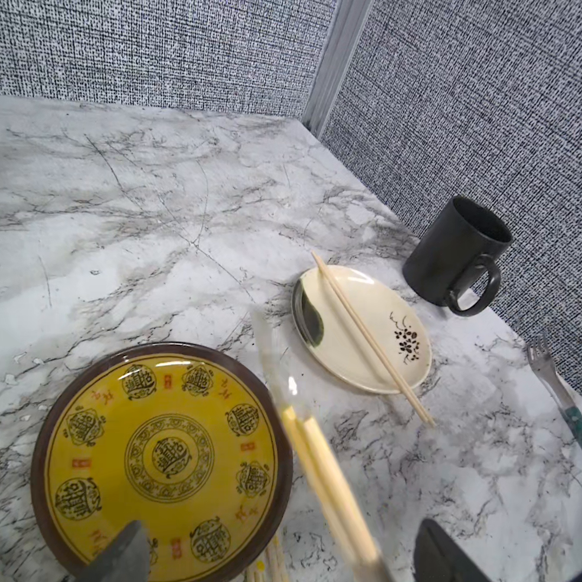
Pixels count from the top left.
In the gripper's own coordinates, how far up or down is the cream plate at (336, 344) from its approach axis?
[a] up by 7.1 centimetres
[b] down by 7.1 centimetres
[b]
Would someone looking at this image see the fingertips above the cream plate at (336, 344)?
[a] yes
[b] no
[b]
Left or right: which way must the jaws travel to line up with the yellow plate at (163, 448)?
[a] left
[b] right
[a]
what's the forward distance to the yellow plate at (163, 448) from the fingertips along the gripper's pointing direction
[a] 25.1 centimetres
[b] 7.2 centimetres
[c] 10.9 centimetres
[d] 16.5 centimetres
[c]
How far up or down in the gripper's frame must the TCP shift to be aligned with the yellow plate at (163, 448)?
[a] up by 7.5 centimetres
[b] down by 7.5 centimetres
[b]
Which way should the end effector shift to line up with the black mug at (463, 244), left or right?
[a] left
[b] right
[b]
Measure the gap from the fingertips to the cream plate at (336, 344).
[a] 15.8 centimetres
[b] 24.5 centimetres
[b]
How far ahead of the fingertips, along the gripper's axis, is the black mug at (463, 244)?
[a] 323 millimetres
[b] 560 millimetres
[a]
